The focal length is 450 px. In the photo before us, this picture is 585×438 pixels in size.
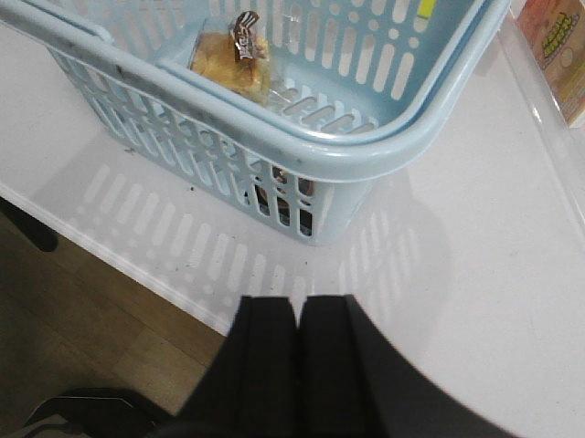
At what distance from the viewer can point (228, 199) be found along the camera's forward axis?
0.392 m

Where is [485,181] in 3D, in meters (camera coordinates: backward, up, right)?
(-0.422, 0.025, 0.183)

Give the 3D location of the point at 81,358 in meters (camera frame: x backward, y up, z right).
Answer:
(-1.094, -0.361, -0.500)

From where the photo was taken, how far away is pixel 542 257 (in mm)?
387

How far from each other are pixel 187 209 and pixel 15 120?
0.204 meters

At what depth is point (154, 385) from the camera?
106.7cm

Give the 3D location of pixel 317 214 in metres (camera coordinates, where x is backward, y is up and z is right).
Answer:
(-0.313, -0.005, 0.020)

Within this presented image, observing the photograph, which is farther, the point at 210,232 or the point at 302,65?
the point at 302,65

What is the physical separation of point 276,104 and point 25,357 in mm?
1005

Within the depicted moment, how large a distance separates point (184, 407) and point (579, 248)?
1.354 ft

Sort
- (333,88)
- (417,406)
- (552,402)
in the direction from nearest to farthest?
(417,406) → (552,402) → (333,88)

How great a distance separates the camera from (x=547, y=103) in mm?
463

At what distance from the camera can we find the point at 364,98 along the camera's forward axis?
447 millimetres

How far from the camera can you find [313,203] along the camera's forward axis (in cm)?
29.6

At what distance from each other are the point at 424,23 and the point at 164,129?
0.717ft

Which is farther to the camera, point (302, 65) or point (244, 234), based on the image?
point (302, 65)

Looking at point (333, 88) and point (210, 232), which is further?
point (333, 88)

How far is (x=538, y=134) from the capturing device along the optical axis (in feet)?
1.470

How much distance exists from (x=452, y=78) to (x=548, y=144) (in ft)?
0.885

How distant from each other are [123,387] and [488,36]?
1.083 m

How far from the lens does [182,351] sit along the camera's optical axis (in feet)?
3.622

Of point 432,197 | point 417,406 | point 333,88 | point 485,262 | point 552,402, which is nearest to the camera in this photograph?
point 417,406

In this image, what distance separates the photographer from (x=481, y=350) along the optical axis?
351 millimetres
